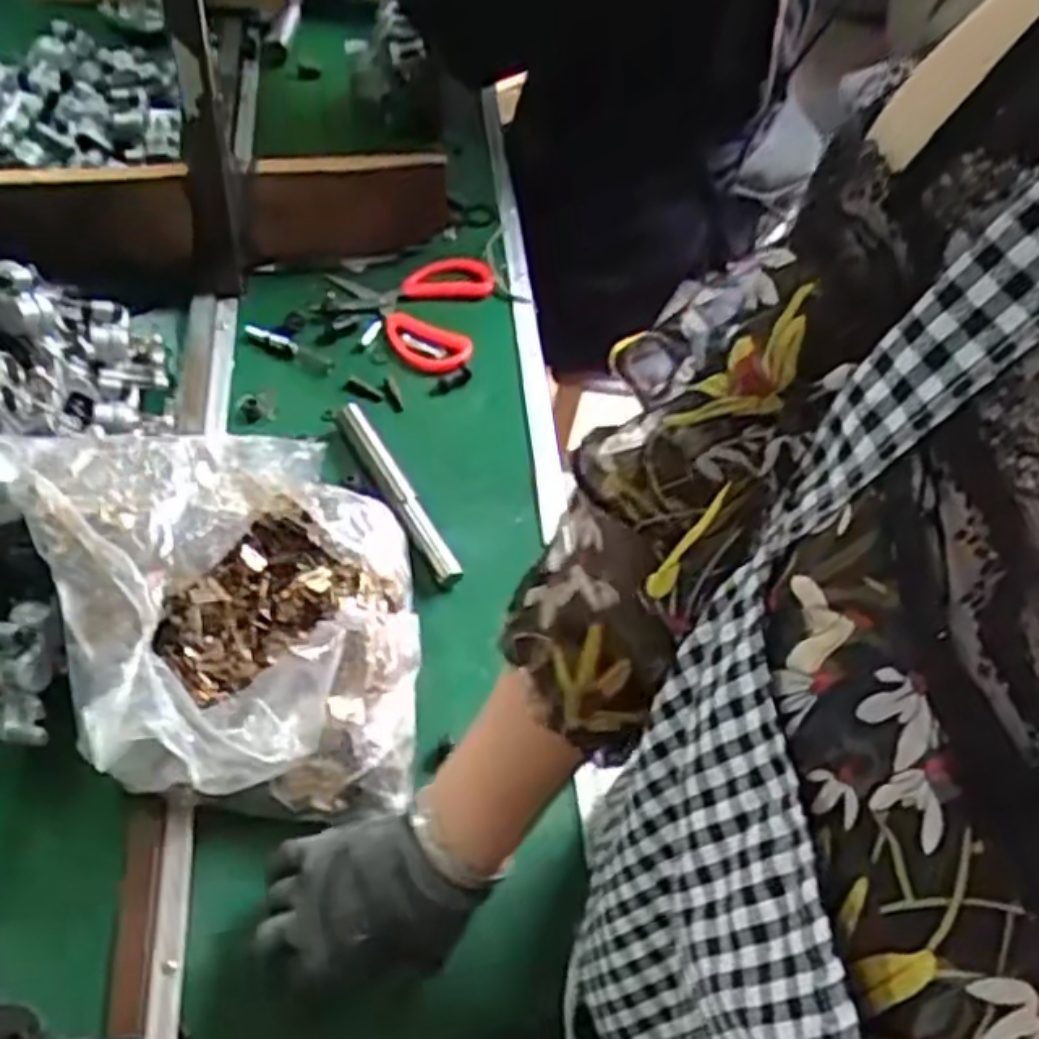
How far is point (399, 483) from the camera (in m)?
0.742
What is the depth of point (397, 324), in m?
0.851
